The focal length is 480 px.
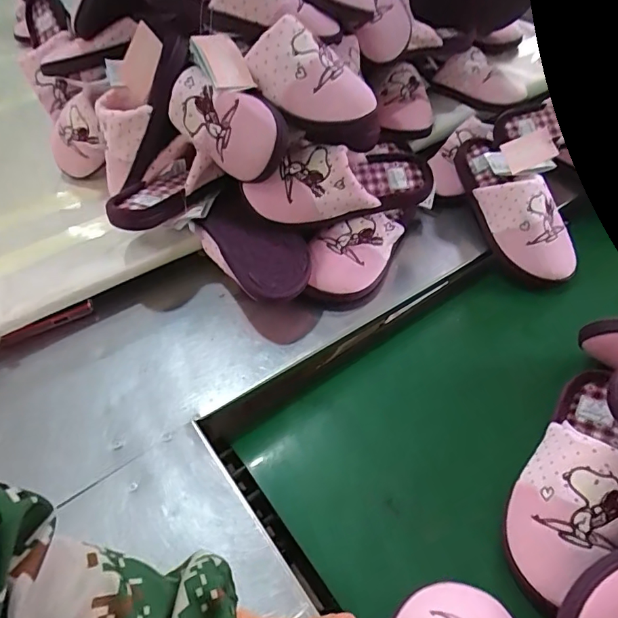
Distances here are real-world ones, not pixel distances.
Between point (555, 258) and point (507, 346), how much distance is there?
133 millimetres

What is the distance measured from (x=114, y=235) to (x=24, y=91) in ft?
1.639

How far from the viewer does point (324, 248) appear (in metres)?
0.610

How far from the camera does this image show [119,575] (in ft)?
0.925

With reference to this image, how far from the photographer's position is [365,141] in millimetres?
553

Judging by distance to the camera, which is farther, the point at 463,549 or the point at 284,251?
the point at 284,251

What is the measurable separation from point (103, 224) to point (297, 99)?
33.8 centimetres

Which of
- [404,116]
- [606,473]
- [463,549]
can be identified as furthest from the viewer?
[404,116]

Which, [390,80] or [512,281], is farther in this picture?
[390,80]

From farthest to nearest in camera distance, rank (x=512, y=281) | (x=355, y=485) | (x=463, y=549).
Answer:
1. (x=512, y=281)
2. (x=355, y=485)
3. (x=463, y=549)

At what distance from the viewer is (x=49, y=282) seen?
634 mm

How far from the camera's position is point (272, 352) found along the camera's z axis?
1.929ft

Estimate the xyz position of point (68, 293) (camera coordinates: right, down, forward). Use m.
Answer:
(-0.305, -0.019, 0.609)

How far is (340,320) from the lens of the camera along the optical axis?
2.020 ft

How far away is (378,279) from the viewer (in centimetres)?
62.2

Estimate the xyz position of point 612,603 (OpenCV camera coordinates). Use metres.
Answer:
(0.222, 0.215, 0.352)

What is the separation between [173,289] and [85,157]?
0.944ft

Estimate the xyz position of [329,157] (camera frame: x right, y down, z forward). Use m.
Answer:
(0.023, -0.172, 0.546)

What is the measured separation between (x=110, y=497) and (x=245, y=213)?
1.169 feet

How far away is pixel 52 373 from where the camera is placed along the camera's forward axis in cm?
59.9

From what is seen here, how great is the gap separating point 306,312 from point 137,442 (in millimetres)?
257

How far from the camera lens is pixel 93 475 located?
495 millimetres

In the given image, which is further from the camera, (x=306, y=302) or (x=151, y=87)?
(x=306, y=302)
